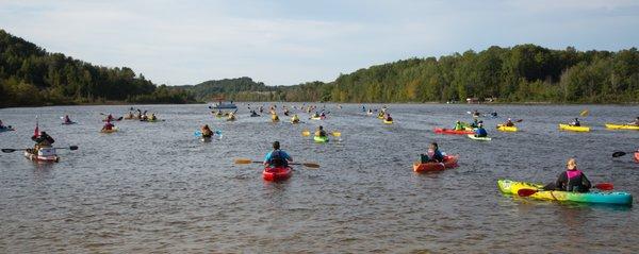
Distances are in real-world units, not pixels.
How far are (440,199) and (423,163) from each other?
24.5 feet

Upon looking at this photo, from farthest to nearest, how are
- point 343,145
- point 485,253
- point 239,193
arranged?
1. point 343,145
2. point 239,193
3. point 485,253

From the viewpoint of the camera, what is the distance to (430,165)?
30547mm

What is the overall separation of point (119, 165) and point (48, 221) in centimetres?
1579

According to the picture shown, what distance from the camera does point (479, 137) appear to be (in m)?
49.8

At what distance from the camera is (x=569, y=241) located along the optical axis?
16.8 m

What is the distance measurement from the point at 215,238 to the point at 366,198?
796 centimetres

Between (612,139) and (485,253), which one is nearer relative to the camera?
(485,253)

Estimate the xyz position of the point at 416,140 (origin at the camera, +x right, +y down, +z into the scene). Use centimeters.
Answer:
(846, 120, 5334)

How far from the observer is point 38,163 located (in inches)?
1346

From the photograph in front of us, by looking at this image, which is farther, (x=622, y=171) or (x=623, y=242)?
(x=622, y=171)

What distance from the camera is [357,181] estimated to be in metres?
27.9

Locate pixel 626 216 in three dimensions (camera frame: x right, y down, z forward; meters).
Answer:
(9.94, 2.89, 19.88)

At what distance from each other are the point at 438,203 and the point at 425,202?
48 cm

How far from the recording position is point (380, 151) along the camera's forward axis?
4284 centimetres

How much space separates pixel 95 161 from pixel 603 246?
95.2 ft

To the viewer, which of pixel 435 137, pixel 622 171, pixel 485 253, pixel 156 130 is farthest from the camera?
pixel 156 130

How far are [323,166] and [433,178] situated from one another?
7.23 meters

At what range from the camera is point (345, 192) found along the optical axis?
24.7m

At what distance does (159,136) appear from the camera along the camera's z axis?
5909 cm

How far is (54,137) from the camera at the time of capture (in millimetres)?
57938

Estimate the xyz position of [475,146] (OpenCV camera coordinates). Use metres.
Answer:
(11.69, 1.44, 46.06)

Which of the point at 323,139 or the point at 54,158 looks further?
the point at 323,139
